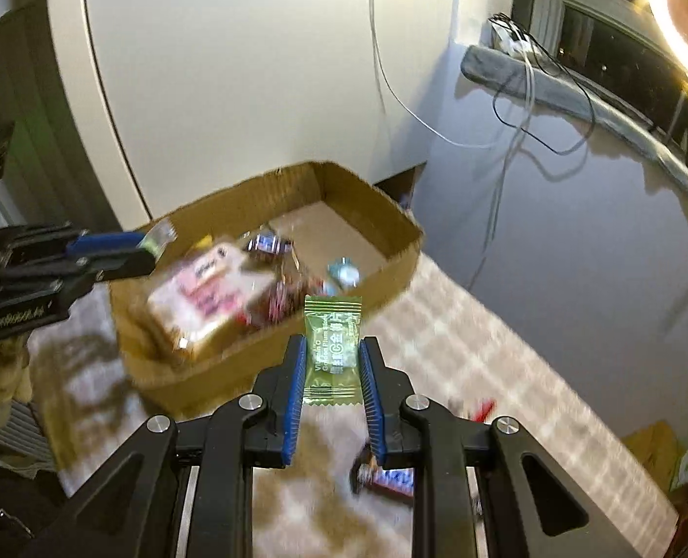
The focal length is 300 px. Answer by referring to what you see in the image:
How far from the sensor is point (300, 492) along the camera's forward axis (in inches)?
6.87

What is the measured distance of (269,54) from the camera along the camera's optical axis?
294 mm

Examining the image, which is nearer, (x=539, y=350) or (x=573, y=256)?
(x=573, y=256)

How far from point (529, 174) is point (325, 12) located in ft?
1.569

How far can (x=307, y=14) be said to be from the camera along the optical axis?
278 mm

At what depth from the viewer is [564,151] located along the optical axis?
0.414 m

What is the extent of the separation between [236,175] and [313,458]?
0.368 m

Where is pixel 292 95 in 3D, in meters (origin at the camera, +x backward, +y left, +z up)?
(-0.360, 0.070, 0.257)

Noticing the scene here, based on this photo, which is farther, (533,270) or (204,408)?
(533,270)

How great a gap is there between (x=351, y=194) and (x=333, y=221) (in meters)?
0.039

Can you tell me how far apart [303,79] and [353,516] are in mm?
489

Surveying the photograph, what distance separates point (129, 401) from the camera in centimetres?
19.7

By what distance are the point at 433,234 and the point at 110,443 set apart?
0.828m

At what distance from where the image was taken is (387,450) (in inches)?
2.59

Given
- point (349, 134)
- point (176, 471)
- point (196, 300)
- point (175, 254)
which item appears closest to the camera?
point (176, 471)

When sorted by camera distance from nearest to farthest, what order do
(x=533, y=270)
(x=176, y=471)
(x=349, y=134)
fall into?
1. (x=176, y=471)
2. (x=349, y=134)
3. (x=533, y=270)

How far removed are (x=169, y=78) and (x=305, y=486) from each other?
16.13 inches

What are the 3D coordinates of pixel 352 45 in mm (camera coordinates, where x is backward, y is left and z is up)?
(-354, -18, 351)

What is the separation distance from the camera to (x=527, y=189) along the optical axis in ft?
1.709

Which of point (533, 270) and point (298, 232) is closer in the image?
point (298, 232)

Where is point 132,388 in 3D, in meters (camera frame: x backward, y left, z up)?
(-0.205, 0.184, -0.099)

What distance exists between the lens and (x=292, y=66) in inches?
12.86

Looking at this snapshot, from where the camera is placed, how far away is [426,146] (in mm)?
659
